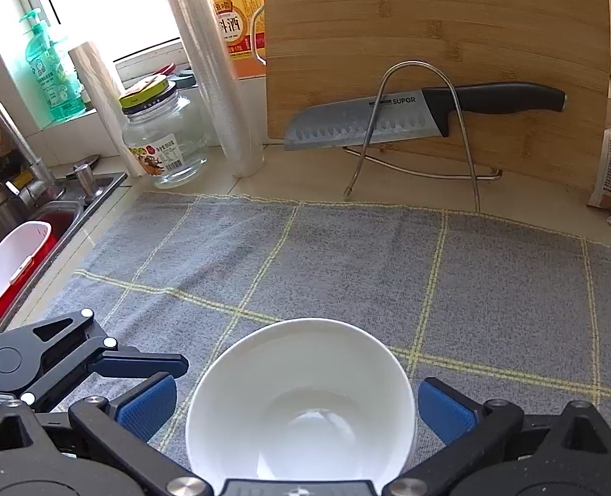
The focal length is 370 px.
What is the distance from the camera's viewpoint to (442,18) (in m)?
0.28

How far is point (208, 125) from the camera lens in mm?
541

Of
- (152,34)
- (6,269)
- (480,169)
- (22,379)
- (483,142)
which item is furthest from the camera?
(152,34)

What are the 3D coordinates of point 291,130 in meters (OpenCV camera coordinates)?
(-0.015, -0.131, 0.405)

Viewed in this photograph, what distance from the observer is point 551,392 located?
0.688 feet

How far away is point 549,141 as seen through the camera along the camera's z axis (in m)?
0.28

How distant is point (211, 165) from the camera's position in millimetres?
531

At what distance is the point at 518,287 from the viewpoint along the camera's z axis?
0.28 metres

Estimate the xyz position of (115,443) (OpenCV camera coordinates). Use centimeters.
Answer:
(-3.9, 3.9, 6.3)

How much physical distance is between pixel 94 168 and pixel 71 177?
0.05 meters

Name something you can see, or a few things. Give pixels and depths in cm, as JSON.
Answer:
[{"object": "top white bowl", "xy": [302, 400], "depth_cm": 20.5}, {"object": "grey checked mat", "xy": [363, 259], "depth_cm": 33.4}]

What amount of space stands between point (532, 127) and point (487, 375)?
8.54 inches

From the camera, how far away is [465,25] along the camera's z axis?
274 mm

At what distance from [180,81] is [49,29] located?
0.44m

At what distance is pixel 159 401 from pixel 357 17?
36.3 centimetres

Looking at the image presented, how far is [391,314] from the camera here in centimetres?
28.8

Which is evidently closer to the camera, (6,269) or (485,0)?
(485,0)

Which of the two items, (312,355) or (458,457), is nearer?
(458,457)
